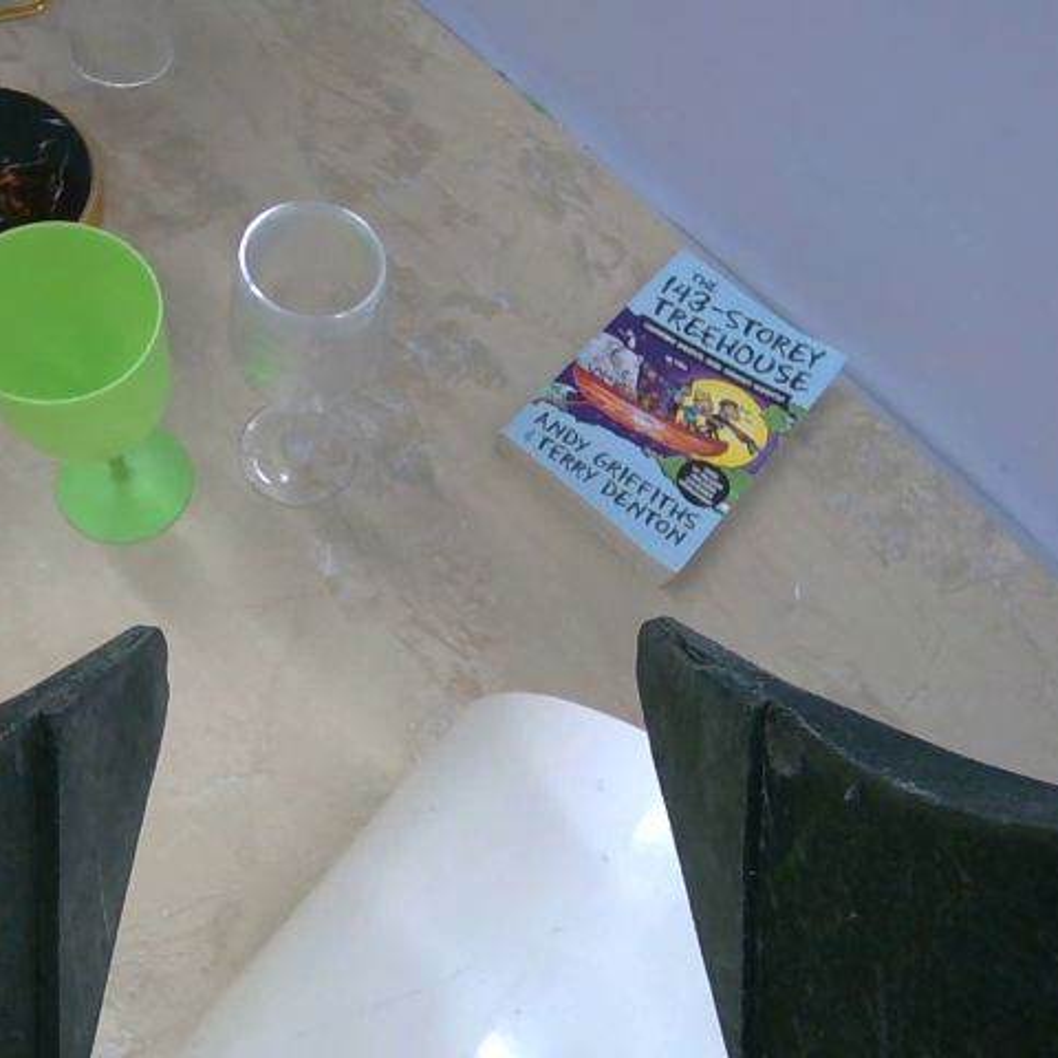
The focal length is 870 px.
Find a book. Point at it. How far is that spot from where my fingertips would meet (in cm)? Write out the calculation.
Where the fingertips would meet: pixel (393, 632), depth ≈ 15.0 cm
Book: pixel (673, 408), depth ≈ 52.9 cm
Forward = object depth - fingertip depth = 52.9 - 15.0 = 37.9 cm
Right of the fingertips ≈ 16.8 cm
Down from the fingertips ≈ -9.6 cm
Total distance = sqrt(forward^2 + right^2 + down^2) = sqrt(37.9^2 + 16.8^2 + (-9.6)^2) = 42.6 cm
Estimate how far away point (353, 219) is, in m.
0.352
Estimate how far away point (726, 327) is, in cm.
55.5
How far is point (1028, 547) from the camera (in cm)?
55.4
